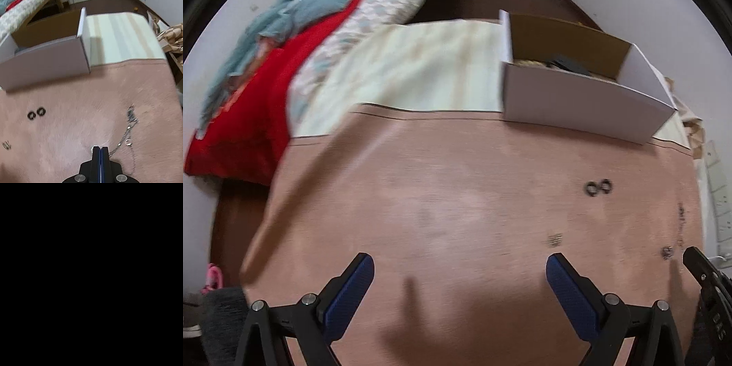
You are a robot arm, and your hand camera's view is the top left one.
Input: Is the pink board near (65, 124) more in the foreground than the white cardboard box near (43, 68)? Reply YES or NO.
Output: YES.
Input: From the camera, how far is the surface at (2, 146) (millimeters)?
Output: Approximately 171 mm.
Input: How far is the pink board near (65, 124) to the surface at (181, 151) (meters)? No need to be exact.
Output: About 0.15 m, straight-line.
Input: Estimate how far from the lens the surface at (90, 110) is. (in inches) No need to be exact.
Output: 7 in, roughly.
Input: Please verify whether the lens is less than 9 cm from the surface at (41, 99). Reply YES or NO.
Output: NO.
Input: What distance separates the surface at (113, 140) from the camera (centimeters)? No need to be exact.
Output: The surface at (113, 140) sits about 15 cm away.
